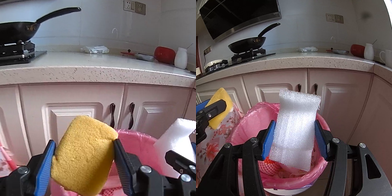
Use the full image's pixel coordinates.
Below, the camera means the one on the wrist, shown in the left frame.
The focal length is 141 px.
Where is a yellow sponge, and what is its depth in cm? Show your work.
Position in the image: (83, 155)
Opposite edges: (57, 145), (111, 166)
Span in pixels = √((111 − 57)² + (166 − 145)²) = 58 px
True span ≈ 4.9 cm
Distance = focal length × true span / span in pixels = 141 × 4.9 / 58 = 11.9 cm
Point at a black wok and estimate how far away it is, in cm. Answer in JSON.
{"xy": [10, 32], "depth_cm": 42.8}
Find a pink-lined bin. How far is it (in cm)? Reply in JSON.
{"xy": [142, 138], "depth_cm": 29.3}
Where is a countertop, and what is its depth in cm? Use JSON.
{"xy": [85, 67], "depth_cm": 31.4}
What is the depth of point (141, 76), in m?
0.341
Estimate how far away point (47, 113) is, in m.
0.391
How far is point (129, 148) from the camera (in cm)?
31.0
